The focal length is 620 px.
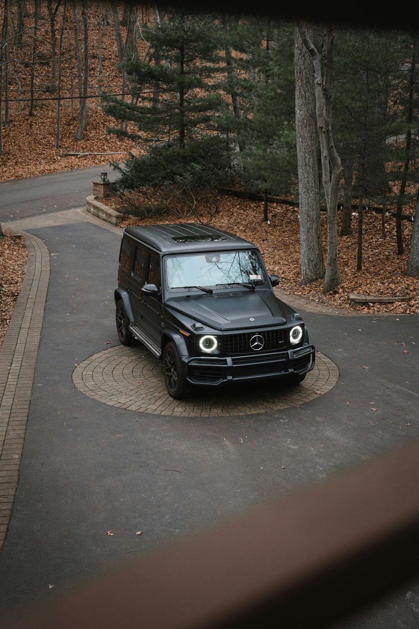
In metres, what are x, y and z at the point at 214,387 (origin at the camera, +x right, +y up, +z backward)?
(0.07, -0.94, -8.12)

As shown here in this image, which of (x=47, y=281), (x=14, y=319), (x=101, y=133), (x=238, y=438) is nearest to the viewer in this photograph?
(x=238, y=438)

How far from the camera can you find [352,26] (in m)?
0.72

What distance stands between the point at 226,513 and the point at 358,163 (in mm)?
15134

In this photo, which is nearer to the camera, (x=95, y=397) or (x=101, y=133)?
(x=95, y=397)

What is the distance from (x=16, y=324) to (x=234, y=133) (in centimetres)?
1663

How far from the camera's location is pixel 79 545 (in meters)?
5.38

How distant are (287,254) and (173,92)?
36.2ft

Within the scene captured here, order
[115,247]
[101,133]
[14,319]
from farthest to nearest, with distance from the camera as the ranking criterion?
[101,133] → [115,247] → [14,319]

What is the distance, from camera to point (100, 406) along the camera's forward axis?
27.4ft

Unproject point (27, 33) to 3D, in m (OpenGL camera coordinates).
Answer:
(-14.65, 22.63, -50.27)

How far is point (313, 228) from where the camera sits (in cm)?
1631

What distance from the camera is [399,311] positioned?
43.1ft

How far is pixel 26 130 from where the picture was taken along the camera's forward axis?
42691mm

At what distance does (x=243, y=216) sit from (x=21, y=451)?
66.1ft

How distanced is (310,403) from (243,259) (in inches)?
97.5

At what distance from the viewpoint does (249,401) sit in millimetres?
8597

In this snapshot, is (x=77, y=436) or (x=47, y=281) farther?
(x=47, y=281)

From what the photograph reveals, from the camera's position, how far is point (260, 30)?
23.3m

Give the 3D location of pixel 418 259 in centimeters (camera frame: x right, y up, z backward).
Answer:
(539, 141, -1599)

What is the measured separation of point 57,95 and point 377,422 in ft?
140

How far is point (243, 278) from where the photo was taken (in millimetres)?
9326

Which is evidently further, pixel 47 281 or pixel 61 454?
pixel 47 281
